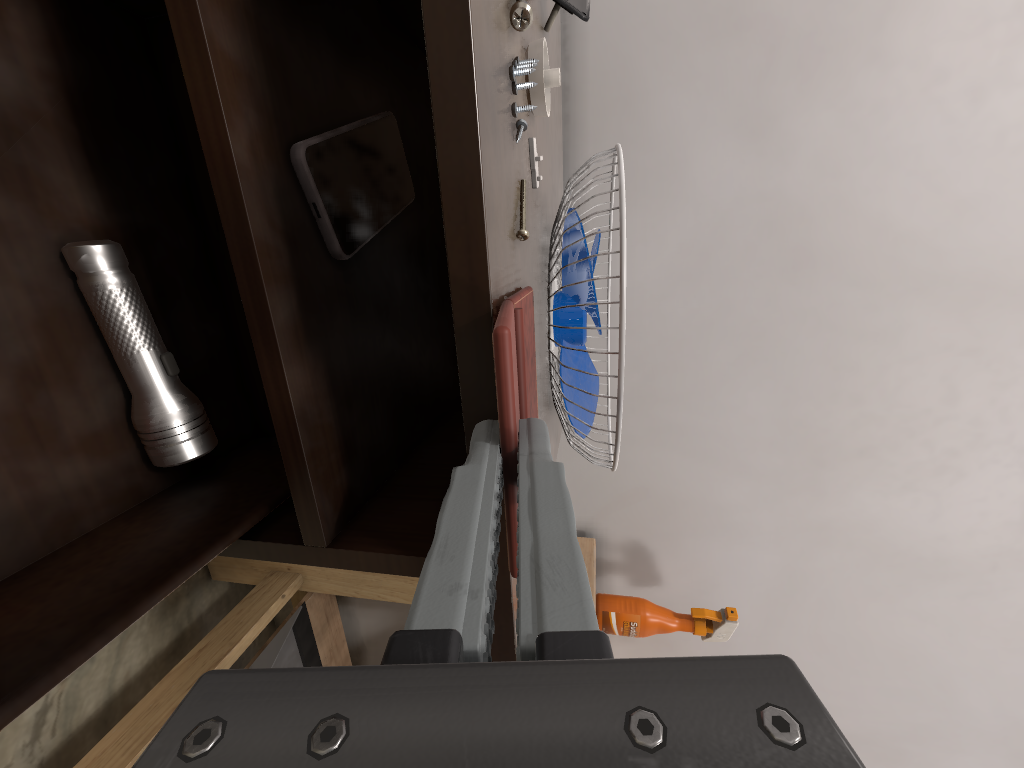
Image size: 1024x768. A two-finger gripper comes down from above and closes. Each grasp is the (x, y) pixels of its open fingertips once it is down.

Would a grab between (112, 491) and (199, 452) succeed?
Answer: No

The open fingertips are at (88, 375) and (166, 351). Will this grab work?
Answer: Yes

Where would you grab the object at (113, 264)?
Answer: [[77, 366], [169, 350]]

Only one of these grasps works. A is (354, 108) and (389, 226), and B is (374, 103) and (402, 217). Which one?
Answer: A

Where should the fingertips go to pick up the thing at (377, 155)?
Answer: [[340, 111], [381, 235]]

